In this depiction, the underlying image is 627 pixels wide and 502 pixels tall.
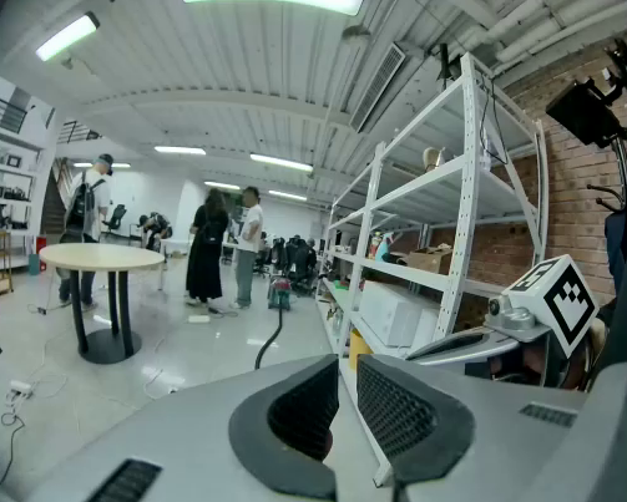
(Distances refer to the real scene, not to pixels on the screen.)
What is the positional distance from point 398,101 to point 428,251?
166.7 centimetres

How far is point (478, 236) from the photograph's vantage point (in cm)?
99.1

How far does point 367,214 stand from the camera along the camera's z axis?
145.2 centimetres

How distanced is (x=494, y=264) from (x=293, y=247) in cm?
344.4

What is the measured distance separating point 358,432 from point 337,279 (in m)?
1.914

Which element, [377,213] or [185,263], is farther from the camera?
[185,263]

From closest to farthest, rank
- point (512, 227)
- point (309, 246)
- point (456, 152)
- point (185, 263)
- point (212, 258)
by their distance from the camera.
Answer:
point (512, 227)
point (456, 152)
point (212, 258)
point (309, 246)
point (185, 263)

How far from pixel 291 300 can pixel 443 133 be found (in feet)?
10.828

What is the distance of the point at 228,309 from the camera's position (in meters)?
2.567

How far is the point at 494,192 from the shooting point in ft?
1.931

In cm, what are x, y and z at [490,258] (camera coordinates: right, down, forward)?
(111.0, 3.2, 87.7)

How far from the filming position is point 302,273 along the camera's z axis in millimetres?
3915

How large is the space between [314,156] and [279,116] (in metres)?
1.326

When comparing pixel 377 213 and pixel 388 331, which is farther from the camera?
pixel 377 213

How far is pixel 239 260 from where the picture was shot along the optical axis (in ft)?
8.843

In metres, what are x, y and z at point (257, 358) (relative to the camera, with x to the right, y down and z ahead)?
(-0.533, 0.953, 1.555)

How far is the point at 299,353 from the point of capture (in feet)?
5.828

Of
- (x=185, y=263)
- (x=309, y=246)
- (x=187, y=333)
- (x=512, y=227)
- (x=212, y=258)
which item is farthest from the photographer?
(x=185, y=263)

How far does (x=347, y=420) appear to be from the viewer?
970 mm

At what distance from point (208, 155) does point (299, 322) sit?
14.267 feet

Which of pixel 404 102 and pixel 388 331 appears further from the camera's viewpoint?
pixel 404 102

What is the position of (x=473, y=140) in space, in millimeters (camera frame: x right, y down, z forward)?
(524, -398, 454)

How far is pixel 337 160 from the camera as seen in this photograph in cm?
385.7
